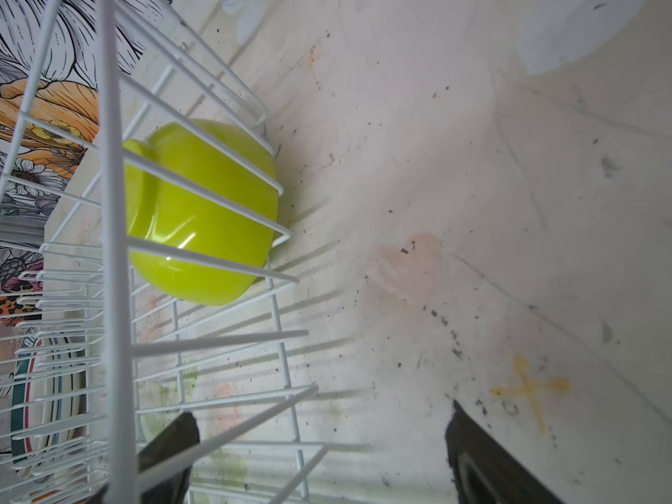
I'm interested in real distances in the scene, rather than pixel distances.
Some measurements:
distance from the point at (402, 98) to the point at (439, 140) is roughly 0.033 m
Of the point at (440, 287) and the point at (5, 254), nearest the camera position is the point at (440, 287).
From the viewpoint of this photo, the point at (399, 219) is 0.148 m away.
Of the point at (438, 200) and the point at (355, 192), the one with the larger depth is the point at (355, 192).
The 3D distance between the point at (440, 287) and the point at (399, 219) comes to 0.038 m.
Looking through the camera, the point at (402, 98) is about 0.155 m away.
The point at (439, 140) has a depth from the camera of 0.141 m.
